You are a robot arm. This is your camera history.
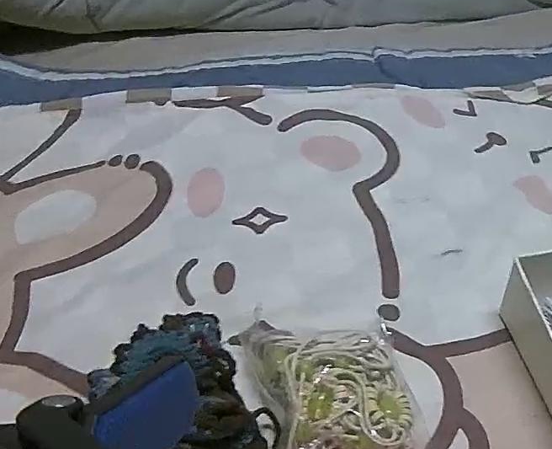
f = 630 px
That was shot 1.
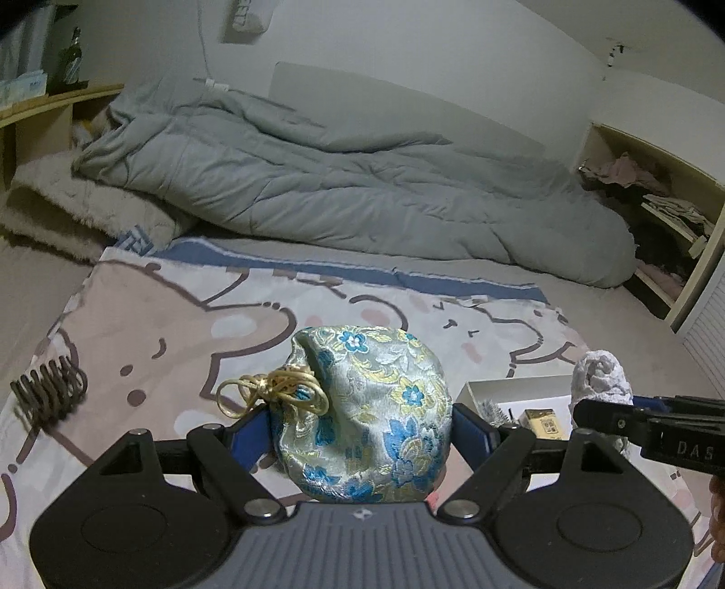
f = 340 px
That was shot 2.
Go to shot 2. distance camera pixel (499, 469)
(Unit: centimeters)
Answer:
7.5 cm
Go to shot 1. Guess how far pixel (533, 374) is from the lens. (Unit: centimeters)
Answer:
34.3 cm
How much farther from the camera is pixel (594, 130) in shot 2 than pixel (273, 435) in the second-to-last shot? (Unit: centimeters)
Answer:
81.7 cm
